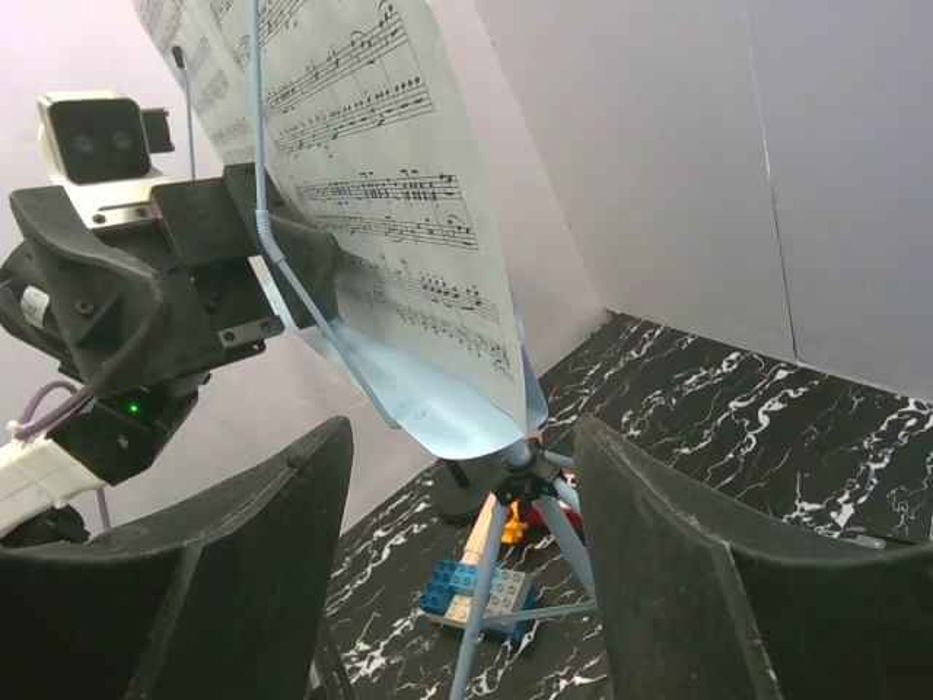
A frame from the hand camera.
Looking at the image, how far left or right of the fingertips is the stand leg at (500, 514) (millimetres)? Number only. Positive means right. 29
For this image, determine the depth of the stand leg at (500, 514). Measure in millimetres. Number only. 472
